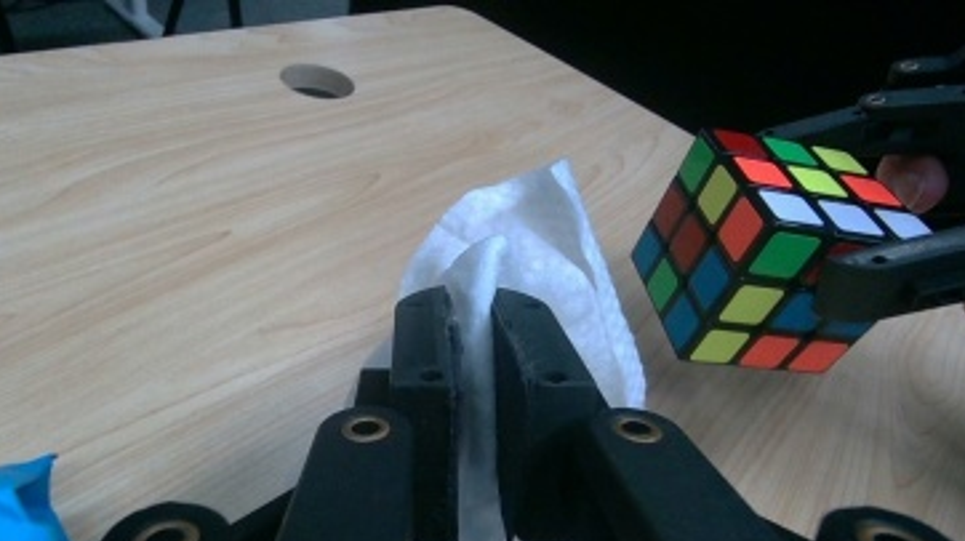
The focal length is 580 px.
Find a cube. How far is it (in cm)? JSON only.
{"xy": [766, 254], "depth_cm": 15.9}
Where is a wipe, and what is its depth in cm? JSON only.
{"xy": [542, 254], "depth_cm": 11.9}
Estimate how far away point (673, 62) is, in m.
0.768
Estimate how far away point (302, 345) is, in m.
0.229
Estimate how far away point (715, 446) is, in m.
0.241
